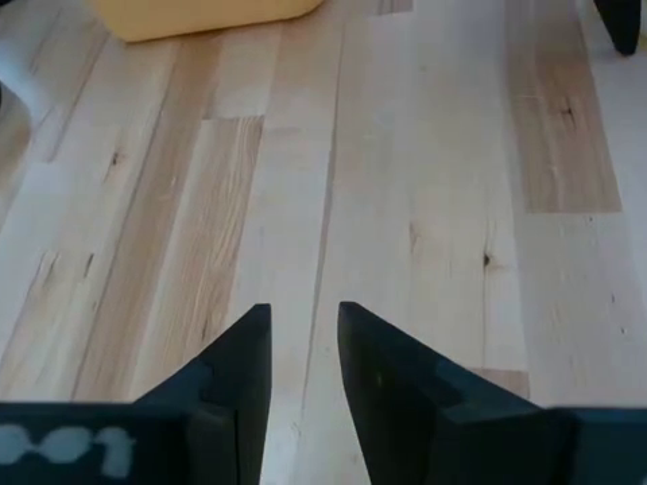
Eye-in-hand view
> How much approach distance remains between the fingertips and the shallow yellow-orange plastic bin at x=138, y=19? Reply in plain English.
Moving straight along its axis, the tool tip reaches the level of the shallow yellow-orange plastic bin at x=138, y=19 after 10.4 inches.
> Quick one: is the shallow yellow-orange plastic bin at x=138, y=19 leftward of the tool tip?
yes
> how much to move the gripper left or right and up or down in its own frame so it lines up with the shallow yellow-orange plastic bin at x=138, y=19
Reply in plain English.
To center the shallow yellow-orange plastic bin at x=138, y=19 on the tool axis, the gripper moves 4.3 inches left and 4.1 inches up.
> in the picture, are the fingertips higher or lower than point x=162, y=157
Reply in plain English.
In the picture, the fingertips appear lower than point x=162, y=157.
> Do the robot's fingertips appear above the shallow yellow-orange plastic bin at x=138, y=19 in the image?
No.
